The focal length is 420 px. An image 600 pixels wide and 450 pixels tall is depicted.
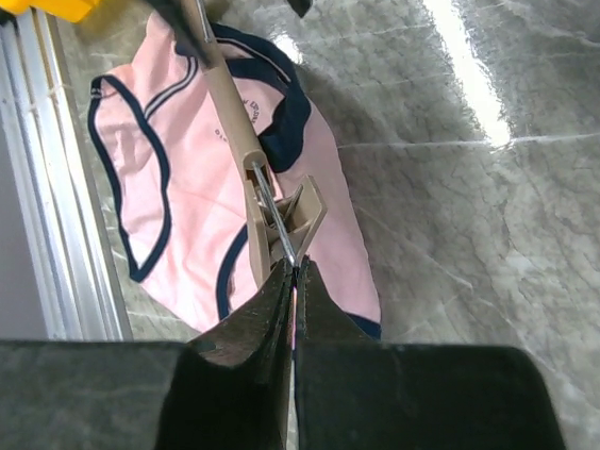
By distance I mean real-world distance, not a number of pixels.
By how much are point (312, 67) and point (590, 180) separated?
183 mm

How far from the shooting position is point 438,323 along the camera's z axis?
247 millimetres

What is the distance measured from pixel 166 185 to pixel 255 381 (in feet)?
0.990

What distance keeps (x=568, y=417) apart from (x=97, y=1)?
18.49 inches

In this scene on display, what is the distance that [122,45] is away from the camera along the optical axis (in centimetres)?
36.4

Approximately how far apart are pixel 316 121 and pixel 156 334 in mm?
210

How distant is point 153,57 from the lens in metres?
0.334

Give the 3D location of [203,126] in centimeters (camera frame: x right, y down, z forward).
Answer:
(-7.3, -7.5, 31.7)

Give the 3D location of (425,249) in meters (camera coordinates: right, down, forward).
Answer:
(0.076, 0.015, 0.251)

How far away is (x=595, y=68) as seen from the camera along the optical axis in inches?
8.46

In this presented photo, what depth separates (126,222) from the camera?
35.1cm

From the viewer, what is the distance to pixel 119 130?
1.149 ft

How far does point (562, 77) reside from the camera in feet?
0.726

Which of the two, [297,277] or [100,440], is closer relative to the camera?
[100,440]

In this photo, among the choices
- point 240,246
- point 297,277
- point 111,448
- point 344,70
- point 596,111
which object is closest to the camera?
point 111,448

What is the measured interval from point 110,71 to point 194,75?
0.286 ft

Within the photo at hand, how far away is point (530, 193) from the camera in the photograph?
0.227 meters

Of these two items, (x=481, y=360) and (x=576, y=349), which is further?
(x=576, y=349)

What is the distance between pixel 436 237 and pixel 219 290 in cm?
15.8

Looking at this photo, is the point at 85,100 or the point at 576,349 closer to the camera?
the point at 576,349

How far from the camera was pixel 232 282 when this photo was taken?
30.5 centimetres

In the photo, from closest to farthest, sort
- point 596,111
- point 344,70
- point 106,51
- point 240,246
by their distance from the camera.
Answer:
1. point 596,111
2. point 344,70
3. point 240,246
4. point 106,51

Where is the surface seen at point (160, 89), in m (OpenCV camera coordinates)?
(-0.111, -0.107, 0.333)
